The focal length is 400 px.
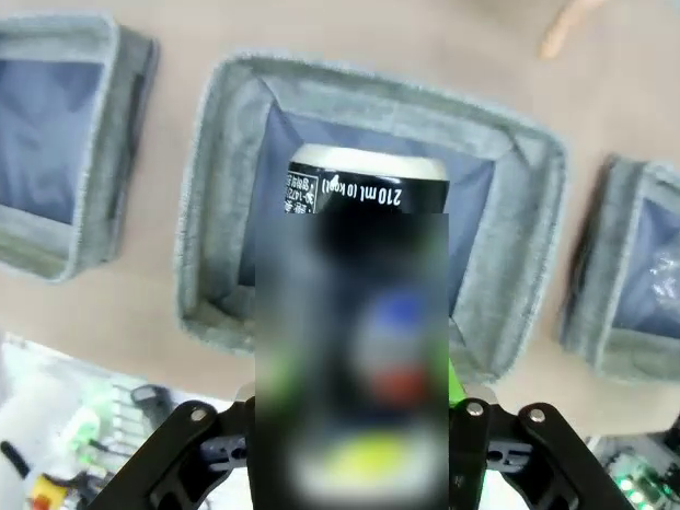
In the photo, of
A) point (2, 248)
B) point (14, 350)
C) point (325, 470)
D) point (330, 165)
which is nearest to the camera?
point (325, 470)

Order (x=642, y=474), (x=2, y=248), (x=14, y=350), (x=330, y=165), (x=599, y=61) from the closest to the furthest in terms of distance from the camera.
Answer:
(x=330, y=165)
(x=2, y=248)
(x=599, y=61)
(x=14, y=350)
(x=642, y=474)

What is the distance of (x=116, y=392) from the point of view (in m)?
0.52

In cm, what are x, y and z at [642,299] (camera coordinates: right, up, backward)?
(36.5, -5.3, -37.9)

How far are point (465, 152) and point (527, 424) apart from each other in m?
0.28

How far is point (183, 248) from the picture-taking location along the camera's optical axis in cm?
27.1

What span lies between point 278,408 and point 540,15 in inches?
16.44

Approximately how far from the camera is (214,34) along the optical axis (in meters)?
0.31

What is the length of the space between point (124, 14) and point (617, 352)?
2.133ft

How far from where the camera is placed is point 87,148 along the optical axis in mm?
241

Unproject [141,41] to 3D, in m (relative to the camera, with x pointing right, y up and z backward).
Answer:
(-0.169, 0.182, -0.274)

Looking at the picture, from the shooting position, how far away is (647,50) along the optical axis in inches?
12.65

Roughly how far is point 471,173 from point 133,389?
54.2cm

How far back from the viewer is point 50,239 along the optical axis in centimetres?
32.2

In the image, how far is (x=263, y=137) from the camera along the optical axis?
324 millimetres

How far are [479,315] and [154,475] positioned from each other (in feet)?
1.09

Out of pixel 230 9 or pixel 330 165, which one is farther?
pixel 230 9

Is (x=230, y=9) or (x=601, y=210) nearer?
(x=230, y=9)

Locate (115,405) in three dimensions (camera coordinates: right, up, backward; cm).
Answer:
(-35.5, -23.6, -52.6)

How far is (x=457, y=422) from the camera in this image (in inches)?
3.92

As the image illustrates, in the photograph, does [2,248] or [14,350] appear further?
[14,350]

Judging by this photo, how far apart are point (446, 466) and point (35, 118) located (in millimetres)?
448

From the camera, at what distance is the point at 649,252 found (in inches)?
14.34
